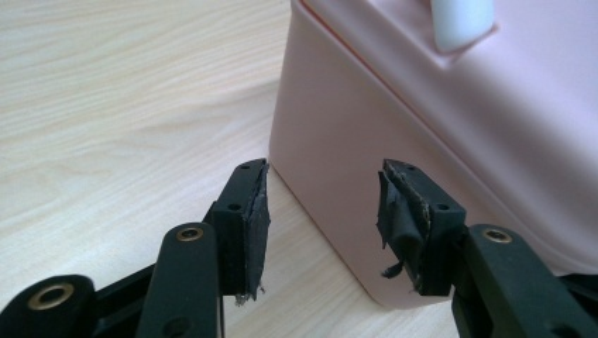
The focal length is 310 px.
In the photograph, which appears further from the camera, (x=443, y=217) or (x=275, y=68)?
(x=275, y=68)

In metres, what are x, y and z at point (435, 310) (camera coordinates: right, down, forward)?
(0.089, 0.092, 0.198)

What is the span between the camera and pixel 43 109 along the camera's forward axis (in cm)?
21.9

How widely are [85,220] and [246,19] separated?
0.245 m

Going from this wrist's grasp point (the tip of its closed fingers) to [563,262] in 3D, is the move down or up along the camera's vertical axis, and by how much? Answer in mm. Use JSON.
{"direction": "down", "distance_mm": 20}

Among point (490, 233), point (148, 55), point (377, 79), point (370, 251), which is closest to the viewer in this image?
point (490, 233)

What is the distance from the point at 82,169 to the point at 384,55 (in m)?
0.201

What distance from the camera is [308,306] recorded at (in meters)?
0.184

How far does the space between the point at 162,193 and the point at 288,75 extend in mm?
115

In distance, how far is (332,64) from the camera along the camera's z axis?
0.438 feet

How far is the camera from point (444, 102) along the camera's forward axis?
9.8 centimetres

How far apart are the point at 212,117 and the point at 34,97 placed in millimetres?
127

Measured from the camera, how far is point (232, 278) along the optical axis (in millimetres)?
77

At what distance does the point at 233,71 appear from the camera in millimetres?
276

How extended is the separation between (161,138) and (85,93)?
0.072 metres

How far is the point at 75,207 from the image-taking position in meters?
0.187

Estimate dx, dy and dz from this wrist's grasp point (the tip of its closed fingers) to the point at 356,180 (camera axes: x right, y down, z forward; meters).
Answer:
(0.019, -0.001, 0.041)

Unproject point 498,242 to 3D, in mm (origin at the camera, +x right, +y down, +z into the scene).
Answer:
(43, 16, 66)

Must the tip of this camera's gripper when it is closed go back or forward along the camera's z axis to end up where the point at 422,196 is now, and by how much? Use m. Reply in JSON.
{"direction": "back", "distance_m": 0.034}

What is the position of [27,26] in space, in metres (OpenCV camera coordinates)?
(-0.229, -0.121, 0.257)

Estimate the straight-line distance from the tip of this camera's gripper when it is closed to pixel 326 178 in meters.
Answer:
0.064

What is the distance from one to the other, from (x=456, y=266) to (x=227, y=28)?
12.03 inches

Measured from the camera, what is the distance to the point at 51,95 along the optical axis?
226mm

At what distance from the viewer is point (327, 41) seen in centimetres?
12.7

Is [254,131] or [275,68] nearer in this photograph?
[254,131]

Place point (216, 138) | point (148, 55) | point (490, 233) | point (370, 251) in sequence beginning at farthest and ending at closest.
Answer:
1. point (148, 55)
2. point (216, 138)
3. point (370, 251)
4. point (490, 233)

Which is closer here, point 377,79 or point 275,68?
point 377,79
